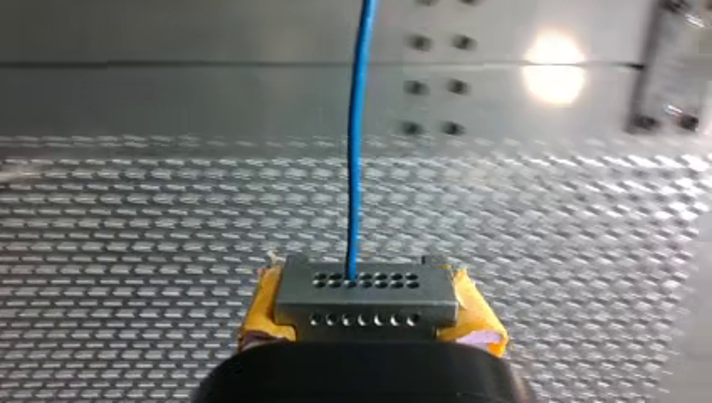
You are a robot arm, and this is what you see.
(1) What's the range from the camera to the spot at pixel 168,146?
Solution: The camera is separated from the spot at pixel 168,146 by 14.9 inches.
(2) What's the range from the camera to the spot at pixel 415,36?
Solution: The camera is separated from the spot at pixel 415,36 by 13.9 inches.
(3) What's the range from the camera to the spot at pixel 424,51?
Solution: The camera is separated from the spot at pixel 424,51 by 14.0 inches.
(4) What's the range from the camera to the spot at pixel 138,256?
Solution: The camera is separated from the spot at pixel 138,256 by 16.0 inches.
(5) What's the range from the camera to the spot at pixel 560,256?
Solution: The camera is separated from the spot at pixel 560,256 by 16.0 inches.
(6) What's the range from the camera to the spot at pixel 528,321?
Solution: The camera is separated from the spot at pixel 528,321 by 16.7 inches.
